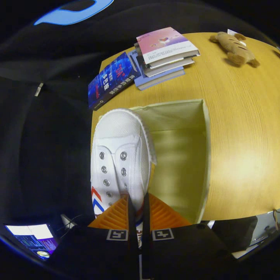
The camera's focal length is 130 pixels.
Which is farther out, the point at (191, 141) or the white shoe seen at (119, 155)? I think the point at (191, 141).
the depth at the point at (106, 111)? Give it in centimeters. 49.5 centimeters.
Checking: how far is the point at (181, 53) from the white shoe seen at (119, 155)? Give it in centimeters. About 34.3 centimeters, straight-line.
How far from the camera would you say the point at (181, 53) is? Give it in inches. It's roughly 10.1 inches from the lens.
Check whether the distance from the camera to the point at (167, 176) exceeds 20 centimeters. Yes.
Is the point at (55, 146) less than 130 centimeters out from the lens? Yes.
